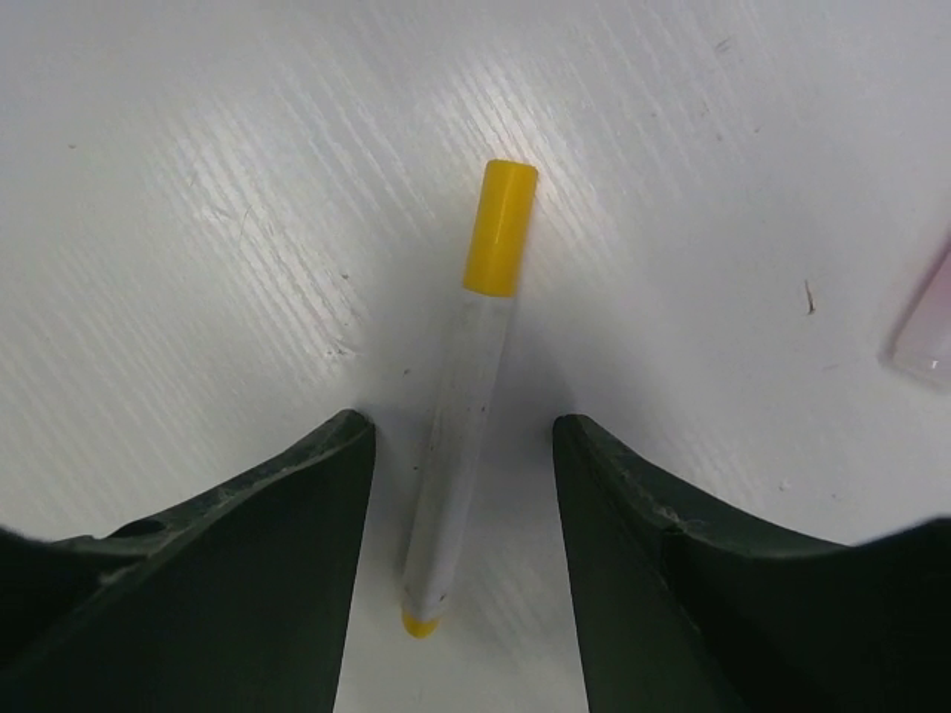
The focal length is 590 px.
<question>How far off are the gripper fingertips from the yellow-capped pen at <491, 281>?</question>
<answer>Roughly 0.04 m.</answer>
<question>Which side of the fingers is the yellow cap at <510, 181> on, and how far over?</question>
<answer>0.01 m right.</answer>
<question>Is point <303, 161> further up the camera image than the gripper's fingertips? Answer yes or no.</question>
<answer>Yes.</answer>
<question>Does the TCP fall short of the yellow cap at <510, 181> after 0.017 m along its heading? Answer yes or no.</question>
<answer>Yes.</answer>
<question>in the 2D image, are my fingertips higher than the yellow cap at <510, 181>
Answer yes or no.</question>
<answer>No.</answer>
